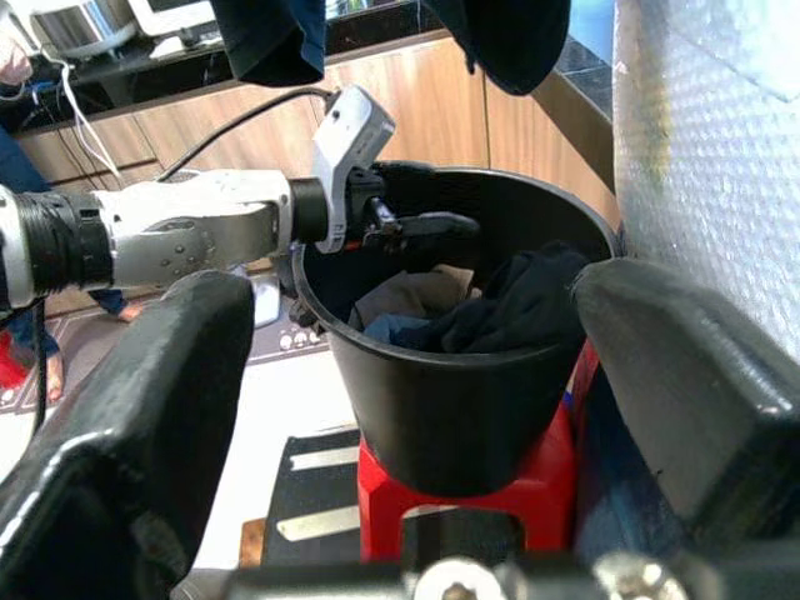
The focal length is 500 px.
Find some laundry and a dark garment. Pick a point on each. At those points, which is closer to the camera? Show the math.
Laundry: at (431, 294), depth ≈ 57.0 cm
Dark garment: at (523, 311), depth ≈ 38.0 cm
Comparison: 38.0 < 57.0
Answer: dark garment
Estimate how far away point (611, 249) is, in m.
0.405
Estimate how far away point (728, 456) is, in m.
0.062
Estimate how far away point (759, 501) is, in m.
0.060
